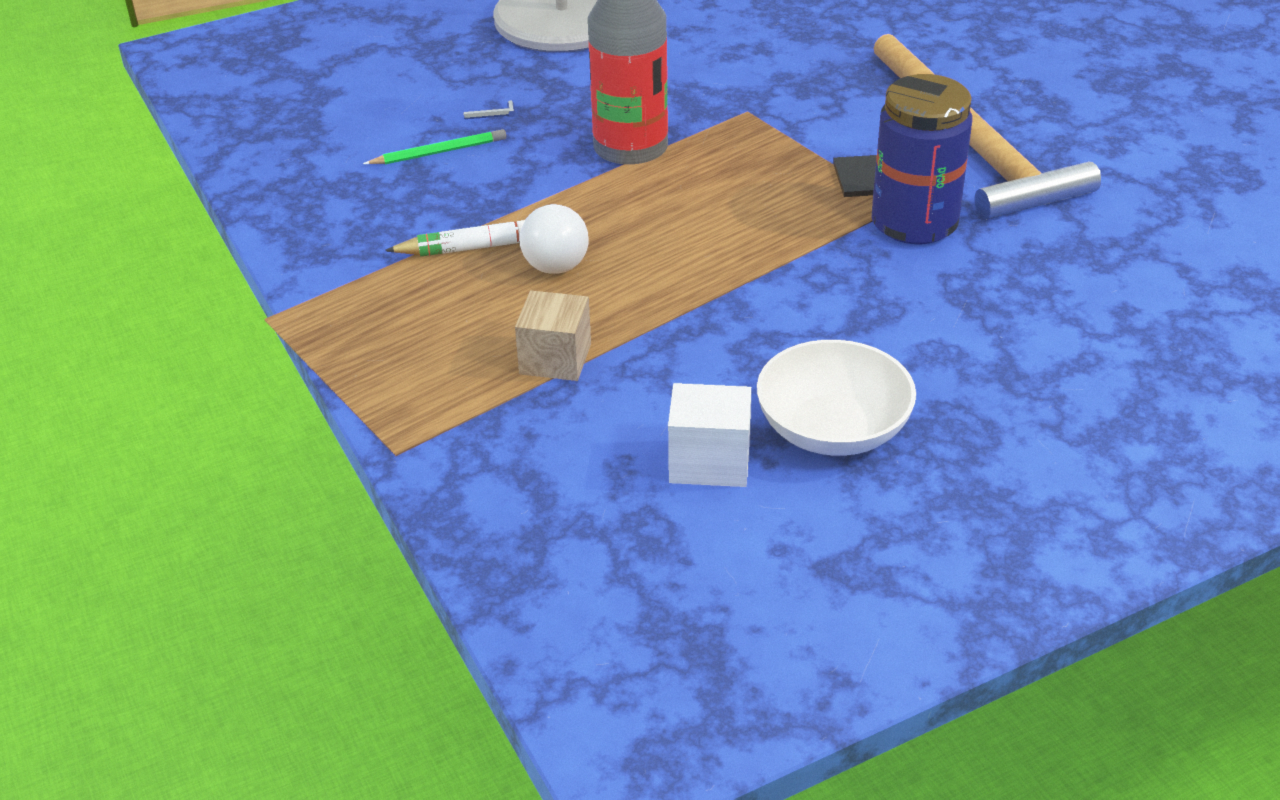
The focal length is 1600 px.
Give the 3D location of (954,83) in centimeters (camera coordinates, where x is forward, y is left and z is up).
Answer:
(130.5, -25.6, 25.8)

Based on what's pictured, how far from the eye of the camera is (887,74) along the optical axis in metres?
1.573

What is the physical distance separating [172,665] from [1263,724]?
4.027ft

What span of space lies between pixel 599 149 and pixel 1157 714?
35.06 inches

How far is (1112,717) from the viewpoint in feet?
5.786

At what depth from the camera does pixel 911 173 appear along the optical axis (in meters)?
1.302

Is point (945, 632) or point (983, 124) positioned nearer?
point (945, 632)

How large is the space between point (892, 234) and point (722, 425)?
12.96 inches

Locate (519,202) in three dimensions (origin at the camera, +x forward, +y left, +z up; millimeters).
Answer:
(1416, 107, 175)

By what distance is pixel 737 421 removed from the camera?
110.7 centimetres

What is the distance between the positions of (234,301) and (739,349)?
1.316 metres

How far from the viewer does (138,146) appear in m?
2.711

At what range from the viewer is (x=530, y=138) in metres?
1.497

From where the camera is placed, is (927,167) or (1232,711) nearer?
(927,167)

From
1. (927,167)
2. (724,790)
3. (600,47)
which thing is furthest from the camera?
(600,47)

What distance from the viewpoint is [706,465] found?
1126 millimetres

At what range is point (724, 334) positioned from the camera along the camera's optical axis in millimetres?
1268
